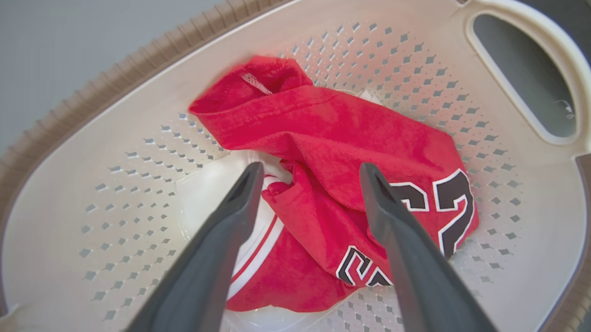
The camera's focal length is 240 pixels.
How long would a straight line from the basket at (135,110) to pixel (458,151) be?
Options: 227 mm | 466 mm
227 mm
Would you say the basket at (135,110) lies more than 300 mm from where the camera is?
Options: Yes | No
No
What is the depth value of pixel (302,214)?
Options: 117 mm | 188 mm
188 mm
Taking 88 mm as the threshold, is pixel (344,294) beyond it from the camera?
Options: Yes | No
Yes
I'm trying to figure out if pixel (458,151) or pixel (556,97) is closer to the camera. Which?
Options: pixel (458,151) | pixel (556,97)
pixel (556,97)
